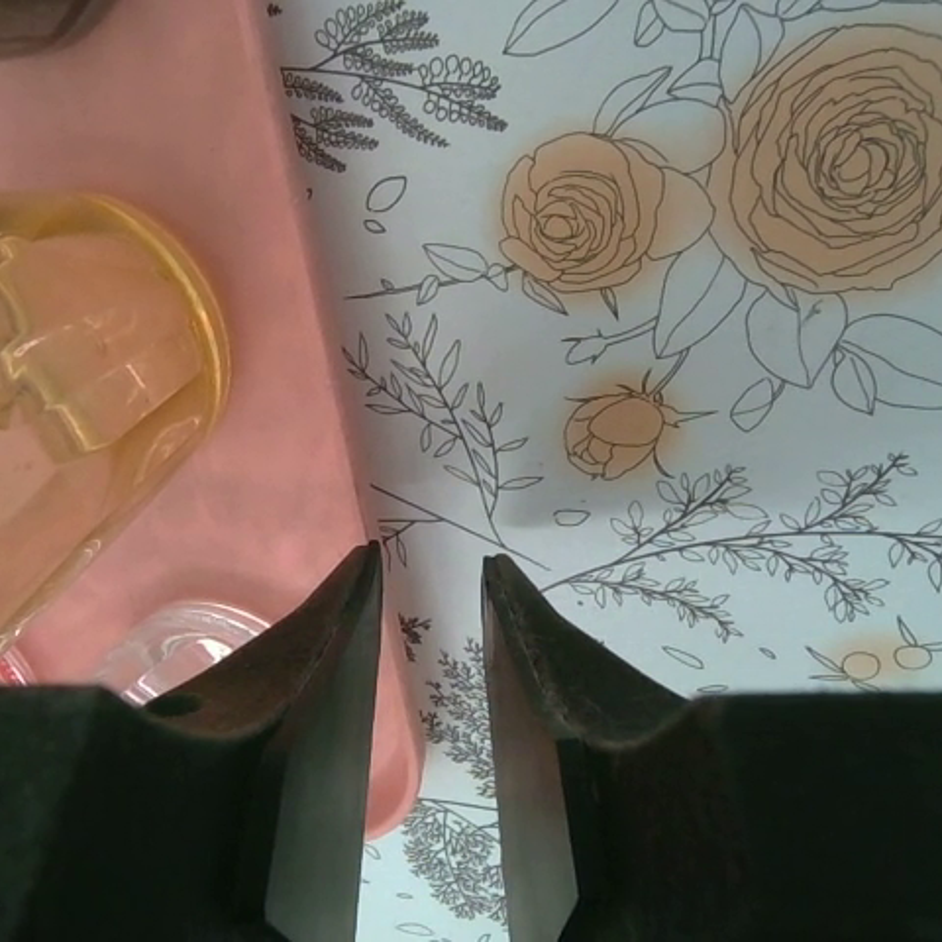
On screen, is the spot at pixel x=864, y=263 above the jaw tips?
Yes.

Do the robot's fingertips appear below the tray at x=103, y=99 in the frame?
Yes.

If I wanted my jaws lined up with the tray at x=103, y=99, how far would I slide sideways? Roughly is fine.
Should be 6 centimeters to the left.

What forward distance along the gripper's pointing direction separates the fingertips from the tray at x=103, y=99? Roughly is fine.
6 centimeters forward.

